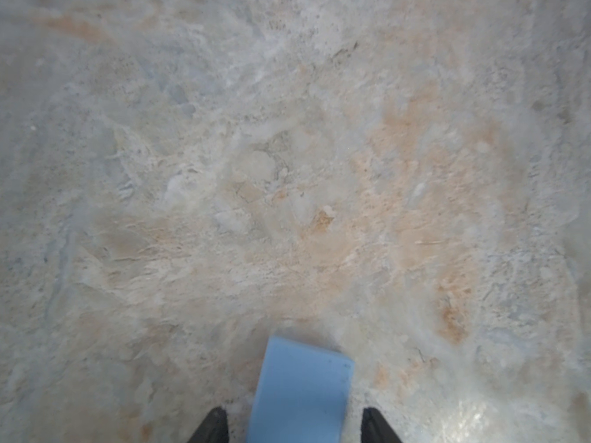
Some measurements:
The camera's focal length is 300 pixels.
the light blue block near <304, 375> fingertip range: 1.5 cm
